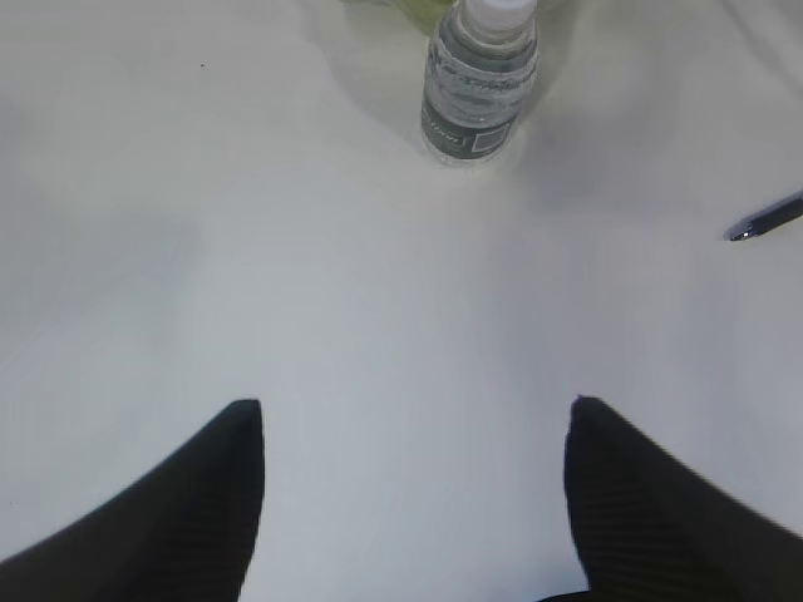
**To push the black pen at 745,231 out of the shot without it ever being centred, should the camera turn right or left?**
left

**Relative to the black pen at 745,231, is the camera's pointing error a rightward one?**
no

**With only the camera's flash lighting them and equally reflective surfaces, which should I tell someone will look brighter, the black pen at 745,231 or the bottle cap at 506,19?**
the bottle cap

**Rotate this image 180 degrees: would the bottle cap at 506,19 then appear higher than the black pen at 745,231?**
no

